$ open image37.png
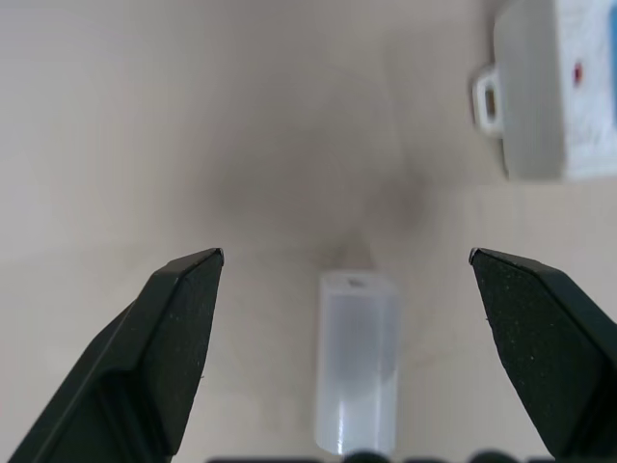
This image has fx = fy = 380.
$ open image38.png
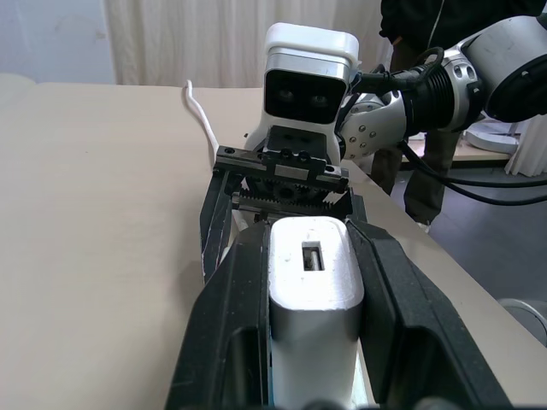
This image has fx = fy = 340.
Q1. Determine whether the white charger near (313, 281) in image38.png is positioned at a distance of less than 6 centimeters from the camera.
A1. nope

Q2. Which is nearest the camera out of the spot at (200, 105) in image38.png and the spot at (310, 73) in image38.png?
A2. spot at (310, 73) in image38.png

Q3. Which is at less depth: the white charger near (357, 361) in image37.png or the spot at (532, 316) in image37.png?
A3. spot at (532, 316) in image37.png

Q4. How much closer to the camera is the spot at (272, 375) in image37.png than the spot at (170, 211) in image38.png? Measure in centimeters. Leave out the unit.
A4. 11.3

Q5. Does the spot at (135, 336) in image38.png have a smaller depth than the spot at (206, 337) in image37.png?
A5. nope

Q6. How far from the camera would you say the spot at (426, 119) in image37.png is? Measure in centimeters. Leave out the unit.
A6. 13.3

